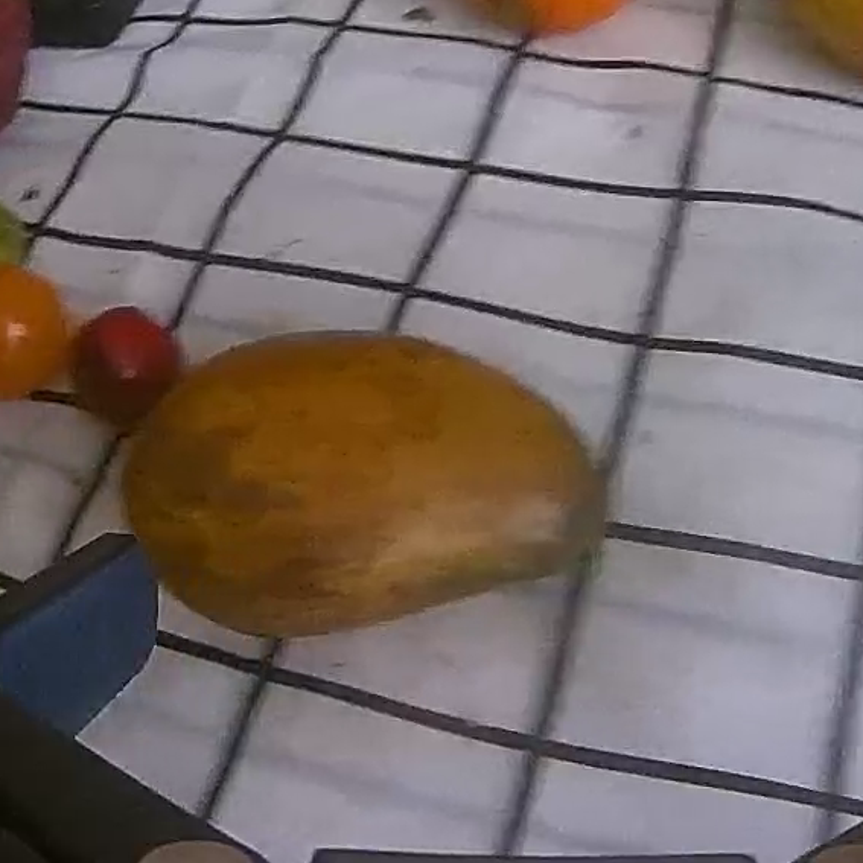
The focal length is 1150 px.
Q: If you read the photo like a line of English text, does the small red fruit located at [127, 358] come before or after the middle?
A: Before
Q: For a person standing opposite the camera and facing it, which side of the brown mango is the small red fruit located at [127, 358] on from their point of view, left or right?
A: Right
